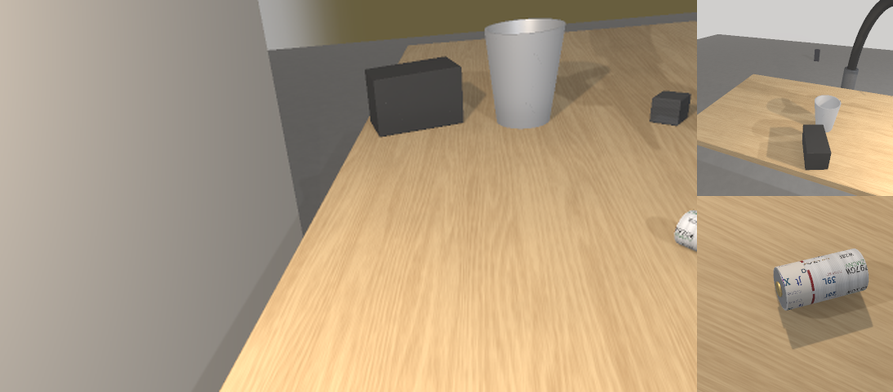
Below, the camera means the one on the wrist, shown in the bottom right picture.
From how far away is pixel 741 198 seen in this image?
257mm

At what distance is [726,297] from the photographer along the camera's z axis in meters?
0.236

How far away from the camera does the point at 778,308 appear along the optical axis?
0.788ft

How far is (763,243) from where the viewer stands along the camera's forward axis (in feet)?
0.821

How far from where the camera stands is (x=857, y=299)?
251 millimetres

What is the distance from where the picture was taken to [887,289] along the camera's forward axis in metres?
0.257
